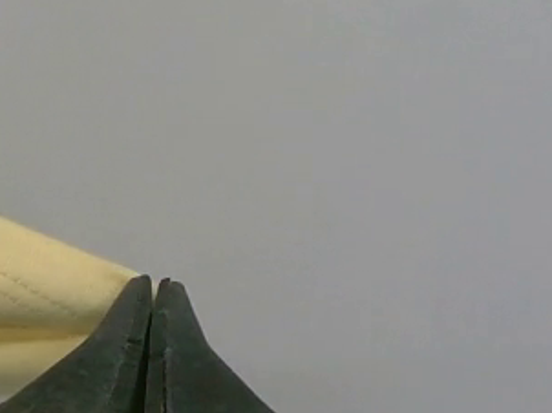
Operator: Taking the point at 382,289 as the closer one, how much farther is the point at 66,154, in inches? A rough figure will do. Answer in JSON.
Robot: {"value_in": 5}
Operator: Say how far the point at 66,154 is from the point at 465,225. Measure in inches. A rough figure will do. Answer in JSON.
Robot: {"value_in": 10}
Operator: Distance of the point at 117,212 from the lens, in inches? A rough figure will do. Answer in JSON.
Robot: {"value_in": 16}
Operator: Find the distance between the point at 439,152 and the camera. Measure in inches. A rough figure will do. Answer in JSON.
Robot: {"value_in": 12}
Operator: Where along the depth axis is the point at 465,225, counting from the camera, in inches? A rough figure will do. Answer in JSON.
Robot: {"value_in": 12}
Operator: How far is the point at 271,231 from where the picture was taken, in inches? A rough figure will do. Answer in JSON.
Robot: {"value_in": 14}
